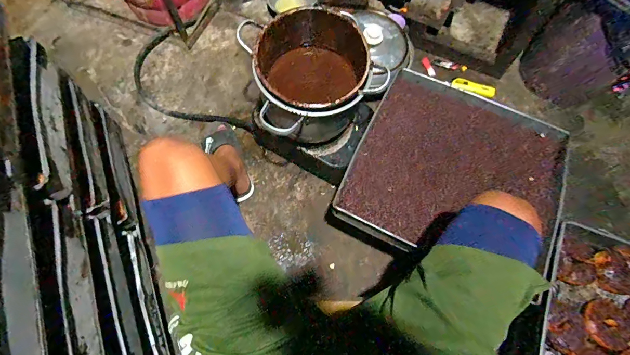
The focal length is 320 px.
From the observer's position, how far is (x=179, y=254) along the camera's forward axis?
435 millimetres

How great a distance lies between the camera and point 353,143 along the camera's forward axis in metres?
0.917

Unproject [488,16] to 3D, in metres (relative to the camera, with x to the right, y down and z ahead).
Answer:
(0.648, -0.601, 1.208)

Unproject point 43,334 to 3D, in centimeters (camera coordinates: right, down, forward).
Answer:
(-33.4, 19.3, 39.8)

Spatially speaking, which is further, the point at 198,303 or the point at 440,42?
the point at 440,42

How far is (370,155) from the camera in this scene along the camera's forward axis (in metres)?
0.780

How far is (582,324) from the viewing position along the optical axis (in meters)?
0.664

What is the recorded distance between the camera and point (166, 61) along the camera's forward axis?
3.759ft

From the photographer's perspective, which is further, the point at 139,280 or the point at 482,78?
the point at 482,78

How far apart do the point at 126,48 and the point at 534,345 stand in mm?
1462

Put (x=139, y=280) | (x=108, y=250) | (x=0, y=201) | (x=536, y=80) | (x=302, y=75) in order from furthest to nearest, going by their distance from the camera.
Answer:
(x=536, y=80)
(x=302, y=75)
(x=139, y=280)
(x=108, y=250)
(x=0, y=201)

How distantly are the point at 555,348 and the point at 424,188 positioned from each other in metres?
0.404

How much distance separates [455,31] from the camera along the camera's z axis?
1.216 meters

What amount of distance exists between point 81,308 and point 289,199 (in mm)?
549

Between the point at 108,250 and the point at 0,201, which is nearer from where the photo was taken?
the point at 0,201

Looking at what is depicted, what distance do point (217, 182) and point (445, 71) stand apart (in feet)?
3.146

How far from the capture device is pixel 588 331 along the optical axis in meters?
0.660

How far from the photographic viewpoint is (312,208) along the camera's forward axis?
3.099 ft

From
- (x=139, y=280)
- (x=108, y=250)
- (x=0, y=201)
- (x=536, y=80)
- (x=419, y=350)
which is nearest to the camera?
(x=0, y=201)

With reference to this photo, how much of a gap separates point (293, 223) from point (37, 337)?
1.991ft

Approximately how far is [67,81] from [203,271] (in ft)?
1.970

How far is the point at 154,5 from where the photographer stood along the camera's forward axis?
3.589 feet

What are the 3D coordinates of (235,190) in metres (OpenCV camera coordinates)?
(-0.226, 0.037, 0.914)
